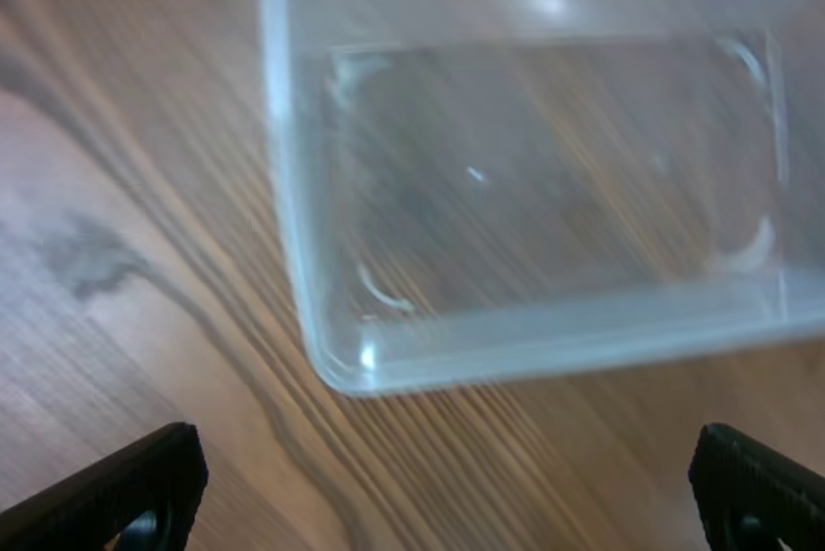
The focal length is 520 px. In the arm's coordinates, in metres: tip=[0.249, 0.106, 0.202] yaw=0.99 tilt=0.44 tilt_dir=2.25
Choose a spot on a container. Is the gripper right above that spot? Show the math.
Container: pixel (616, 168)
Spot straight below the gripper: (398, 307)
Offset right in the picture ≈ 0.136 m
Offset up in the picture ≈ 0.087 m
Picture right, in the arm's axes = (cos(yaw), sin(yaw)) = (cos(0.99), sin(0.99)) = (0.549, 0.836)
Picture up, in the arm's axes = (-sin(yaw), cos(yaw)) = (-0.836, 0.549)
Move = offset right × picture right + offset up × picture up = 0.136 × (0.549, 0.836) + 0.087 × (-0.836, 0.549) = (0.002, 0.161) m
Target = tip + move = (0.249, 0.106) + (0.002, 0.161) = (0.251, 0.267) m
Length of the move = √(0.002² + 0.161²) = 0.161 m
Lined up (within 0.02 m)? 0.161 ≥ 0.02, so no
